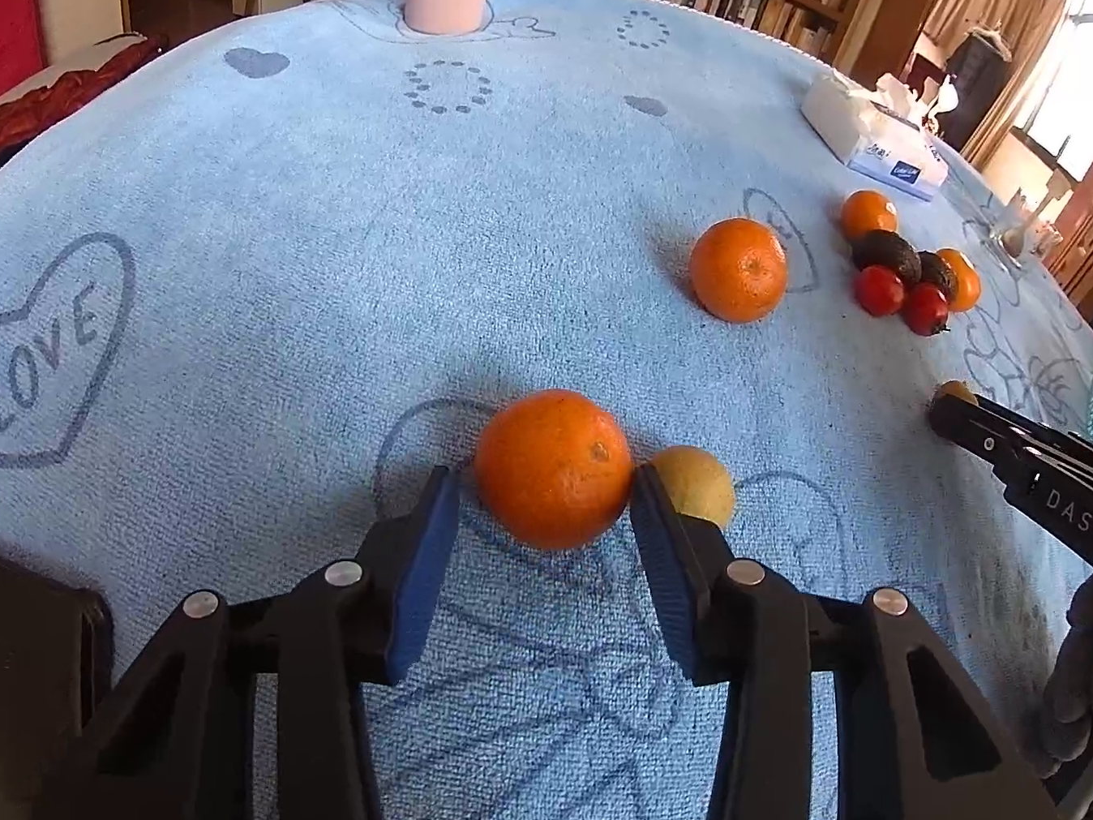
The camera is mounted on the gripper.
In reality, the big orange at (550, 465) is 35 mm wide.
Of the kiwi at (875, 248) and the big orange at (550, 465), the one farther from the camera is the kiwi.
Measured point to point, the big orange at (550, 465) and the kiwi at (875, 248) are 221 mm apart.
